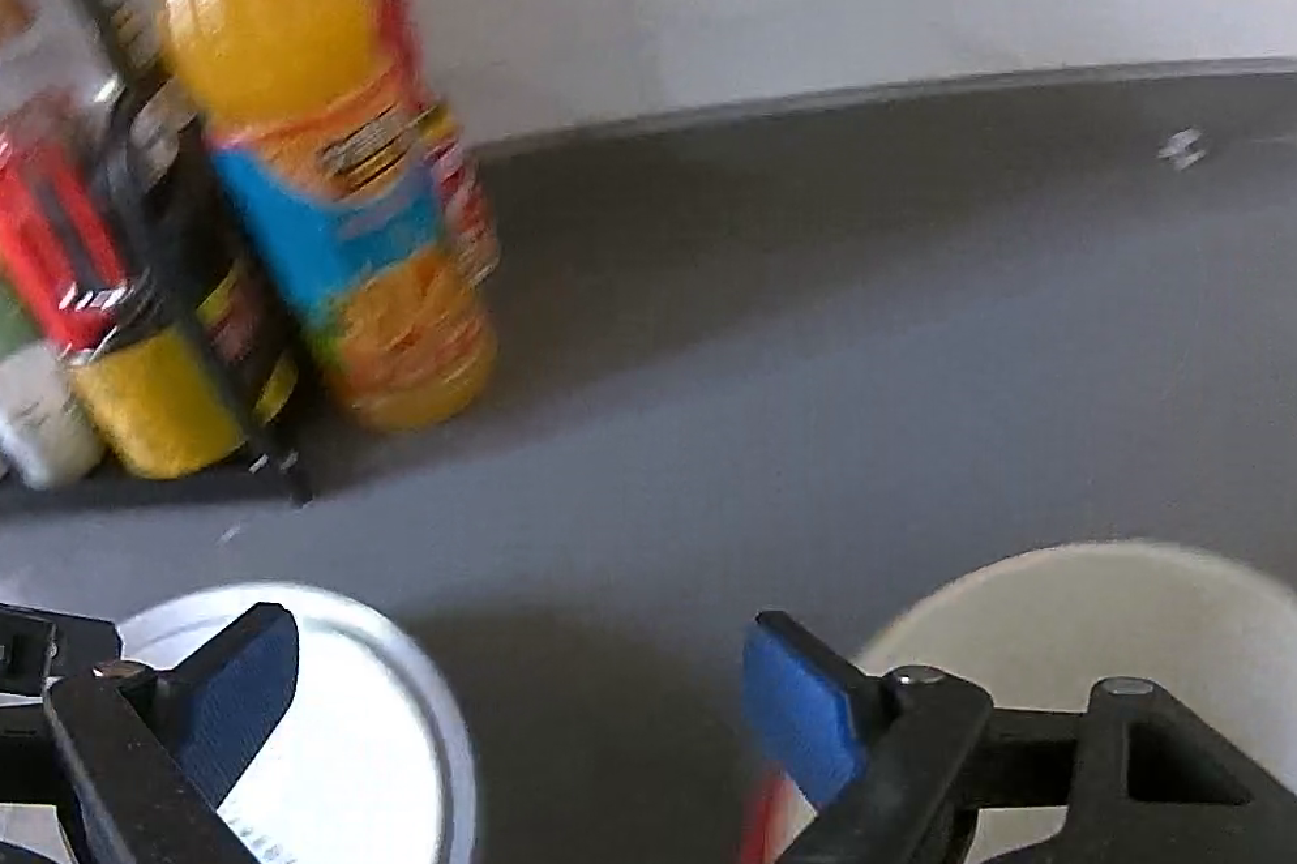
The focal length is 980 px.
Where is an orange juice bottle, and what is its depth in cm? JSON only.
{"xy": [269, 13], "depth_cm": 33.5}
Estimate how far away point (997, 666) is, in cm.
21.6
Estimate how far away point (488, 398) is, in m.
0.479
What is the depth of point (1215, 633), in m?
0.201
